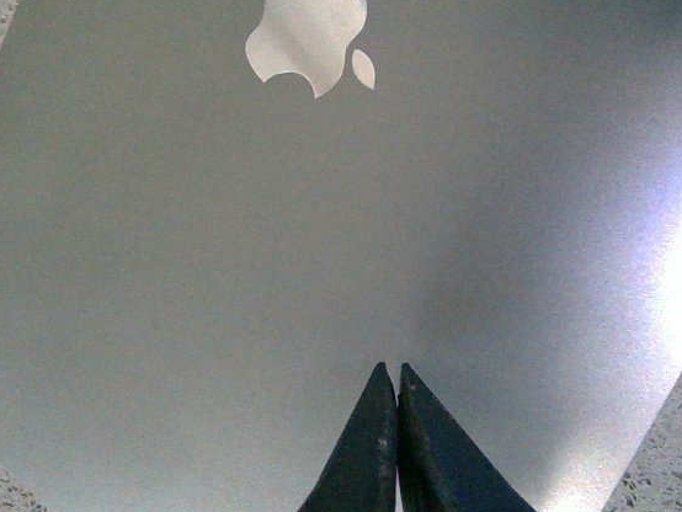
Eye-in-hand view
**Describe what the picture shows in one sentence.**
A close-up of a smooth metallic surface with a shiny Apple logo, resting on a speckled surface, with two dark pointed gripper tips at the bottom.

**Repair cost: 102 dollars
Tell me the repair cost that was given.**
The repair cost is 102 dollars.

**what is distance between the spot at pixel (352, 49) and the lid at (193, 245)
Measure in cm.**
6.5

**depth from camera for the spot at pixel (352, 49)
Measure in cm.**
12.1

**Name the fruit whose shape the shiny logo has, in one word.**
Apple

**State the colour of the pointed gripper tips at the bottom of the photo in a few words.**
Very dark, nearly black

